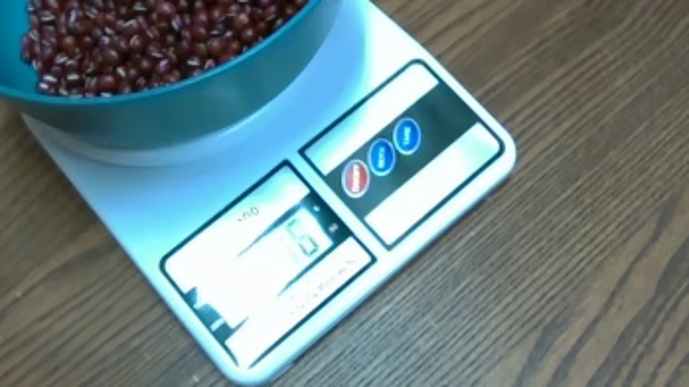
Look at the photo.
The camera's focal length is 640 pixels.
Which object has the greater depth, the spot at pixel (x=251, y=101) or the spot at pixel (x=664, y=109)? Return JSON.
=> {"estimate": "spot at pixel (x=664, y=109)"}
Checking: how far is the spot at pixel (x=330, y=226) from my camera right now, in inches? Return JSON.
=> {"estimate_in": 10.1}
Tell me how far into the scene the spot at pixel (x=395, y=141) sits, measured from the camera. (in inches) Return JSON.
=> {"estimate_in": 10.6}
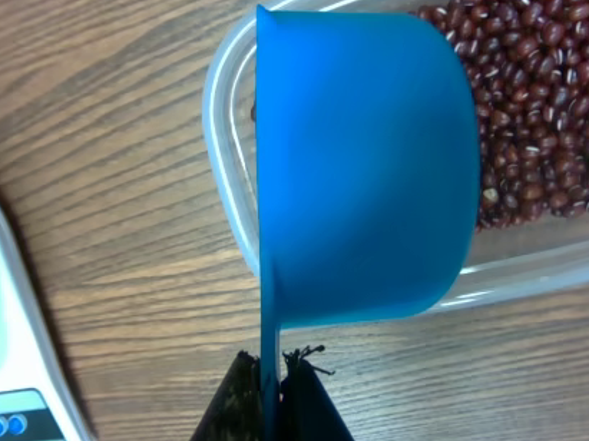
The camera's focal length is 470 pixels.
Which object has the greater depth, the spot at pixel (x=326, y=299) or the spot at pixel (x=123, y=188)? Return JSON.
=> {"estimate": "spot at pixel (x=123, y=188)"}
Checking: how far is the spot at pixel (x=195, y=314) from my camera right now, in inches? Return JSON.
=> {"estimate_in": 10.1}
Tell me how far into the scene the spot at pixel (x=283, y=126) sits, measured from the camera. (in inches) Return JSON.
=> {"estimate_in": 3.3}
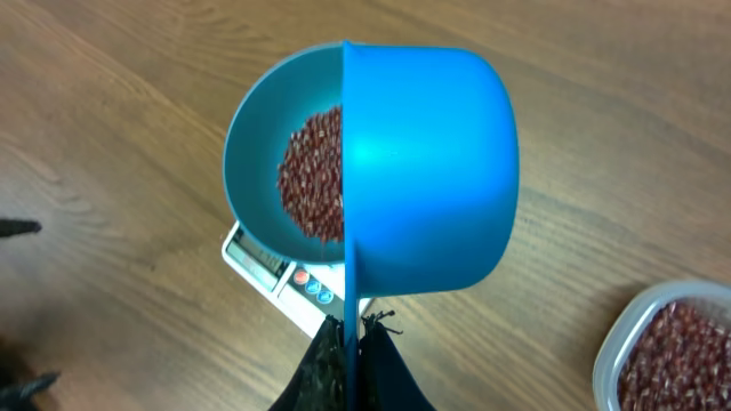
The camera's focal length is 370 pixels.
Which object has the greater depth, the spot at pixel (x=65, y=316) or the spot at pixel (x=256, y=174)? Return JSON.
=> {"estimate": "spot at pixel (x=65, y=316)"}
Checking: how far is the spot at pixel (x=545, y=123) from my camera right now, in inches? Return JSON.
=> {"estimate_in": 13.0}
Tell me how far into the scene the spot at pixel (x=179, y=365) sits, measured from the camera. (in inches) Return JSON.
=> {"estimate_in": 14.7}
